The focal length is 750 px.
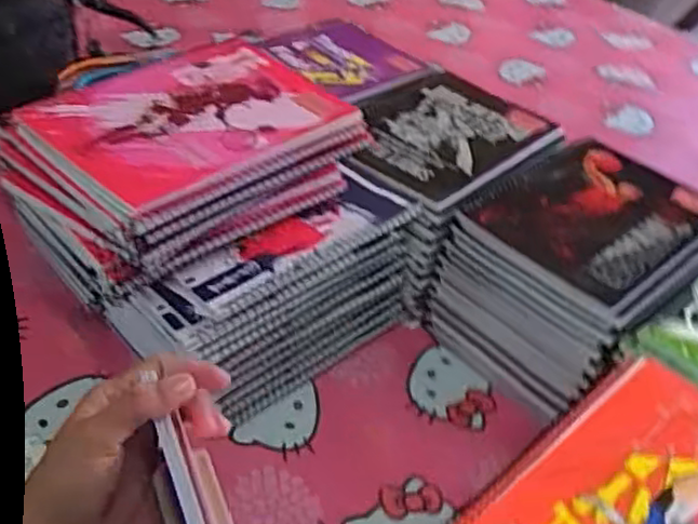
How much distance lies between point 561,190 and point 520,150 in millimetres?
62

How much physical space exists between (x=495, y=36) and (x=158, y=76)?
28.82 inches

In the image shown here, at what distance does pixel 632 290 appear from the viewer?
0.53 metres

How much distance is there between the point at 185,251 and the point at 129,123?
0.10 m

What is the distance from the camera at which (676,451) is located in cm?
43.4

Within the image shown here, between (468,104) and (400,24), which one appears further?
(400,24)

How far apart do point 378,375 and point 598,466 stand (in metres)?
0.23

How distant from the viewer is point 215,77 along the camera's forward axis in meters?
0.58

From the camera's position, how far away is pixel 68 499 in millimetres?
372

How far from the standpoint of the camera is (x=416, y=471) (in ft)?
1.79

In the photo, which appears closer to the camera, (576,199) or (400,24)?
(576,199)

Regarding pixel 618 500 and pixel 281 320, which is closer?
pixel 618 500

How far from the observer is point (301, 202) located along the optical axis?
566 mm

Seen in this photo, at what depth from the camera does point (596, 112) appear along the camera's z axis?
1023 millimetres

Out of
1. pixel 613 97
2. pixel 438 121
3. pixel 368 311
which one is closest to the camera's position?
pixel 368 311

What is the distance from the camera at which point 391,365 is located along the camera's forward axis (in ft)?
2.04

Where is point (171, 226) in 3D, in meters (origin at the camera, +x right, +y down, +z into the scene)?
(-0.111, -0.022, 0.468)

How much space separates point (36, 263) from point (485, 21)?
79.6cm

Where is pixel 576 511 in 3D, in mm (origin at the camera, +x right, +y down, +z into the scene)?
(122, 134, 398)

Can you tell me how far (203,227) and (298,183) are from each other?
10.0cm

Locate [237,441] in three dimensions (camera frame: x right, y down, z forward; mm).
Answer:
(-82, 132, 552)

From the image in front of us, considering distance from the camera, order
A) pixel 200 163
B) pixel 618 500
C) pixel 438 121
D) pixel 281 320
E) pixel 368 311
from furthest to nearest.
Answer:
pixel 438 121, pixel 368 311, pixel 281 320, pixel 200 163, pixel 618 500

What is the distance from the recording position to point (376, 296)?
24.21 inches
